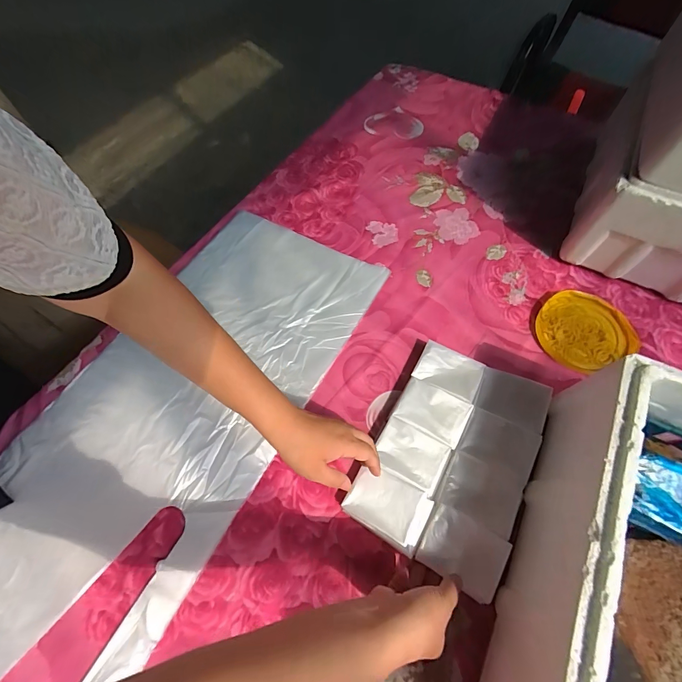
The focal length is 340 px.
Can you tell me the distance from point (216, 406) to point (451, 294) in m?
0.395

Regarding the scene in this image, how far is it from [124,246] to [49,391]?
35.6 cm

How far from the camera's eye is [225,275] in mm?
571

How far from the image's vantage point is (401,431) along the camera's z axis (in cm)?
43.4

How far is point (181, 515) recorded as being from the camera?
1.360 ft

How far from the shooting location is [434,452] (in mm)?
421

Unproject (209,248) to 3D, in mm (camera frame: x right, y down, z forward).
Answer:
(-228, -160, 591)

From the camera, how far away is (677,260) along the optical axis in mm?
469

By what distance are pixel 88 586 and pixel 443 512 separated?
0.406 m

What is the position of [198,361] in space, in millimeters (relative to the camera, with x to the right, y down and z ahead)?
(-131, 19, 314)

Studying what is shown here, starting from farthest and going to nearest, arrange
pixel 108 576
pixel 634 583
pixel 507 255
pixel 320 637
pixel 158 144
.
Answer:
pixel 158 144 > pixel 507 255 > pixel 108 576 > pixel 634 583 > pixel 320 637

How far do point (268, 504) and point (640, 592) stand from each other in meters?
0.374

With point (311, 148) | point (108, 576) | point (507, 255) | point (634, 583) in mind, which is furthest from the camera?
point (311, 148)

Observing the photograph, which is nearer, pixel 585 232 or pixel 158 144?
pixel 585 232

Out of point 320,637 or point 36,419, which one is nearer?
point 320,637

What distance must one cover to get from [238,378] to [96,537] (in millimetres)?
287

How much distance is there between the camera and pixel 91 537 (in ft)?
1.330

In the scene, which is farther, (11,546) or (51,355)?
(51,355)

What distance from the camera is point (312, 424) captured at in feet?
1.153

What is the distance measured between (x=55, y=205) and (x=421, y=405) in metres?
0.405

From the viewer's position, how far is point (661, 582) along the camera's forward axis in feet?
1.010

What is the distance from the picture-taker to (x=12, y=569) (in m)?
0.387

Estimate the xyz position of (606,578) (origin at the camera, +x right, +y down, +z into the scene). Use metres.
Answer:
(0.197, 0.177, 0.254)
